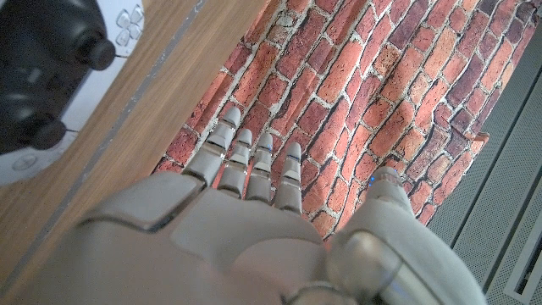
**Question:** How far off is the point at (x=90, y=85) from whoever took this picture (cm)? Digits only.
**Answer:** 12.0

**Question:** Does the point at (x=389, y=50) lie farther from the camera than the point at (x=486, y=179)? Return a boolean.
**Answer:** False

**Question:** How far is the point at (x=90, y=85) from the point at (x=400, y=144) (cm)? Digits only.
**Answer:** 71.9

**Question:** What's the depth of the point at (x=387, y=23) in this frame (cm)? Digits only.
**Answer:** 58.8

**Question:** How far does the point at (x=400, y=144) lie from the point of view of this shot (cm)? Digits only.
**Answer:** 61.0

